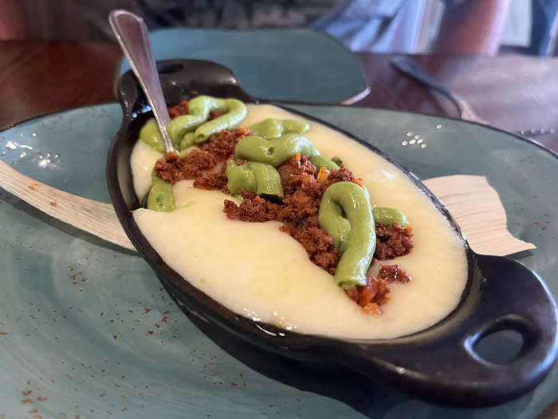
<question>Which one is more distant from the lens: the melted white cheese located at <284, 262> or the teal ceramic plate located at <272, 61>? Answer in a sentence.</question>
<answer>For the melted white cheese located at <284, 262> versus the teal ceramic plate located at <272, 61>, the deeper object is the teal ceramic plate.</answer>
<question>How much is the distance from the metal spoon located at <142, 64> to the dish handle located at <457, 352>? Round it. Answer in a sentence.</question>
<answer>The metal spoon located at <142, 64> and the dish handle located at <457, 352> are 8 inches apart.</answer>
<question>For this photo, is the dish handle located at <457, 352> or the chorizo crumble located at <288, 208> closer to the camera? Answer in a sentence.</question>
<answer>Out of the dish handle located at <457, 352> and the chorizo crumble located at <288, 208>, closest to the camera is the dish handle.</answer>
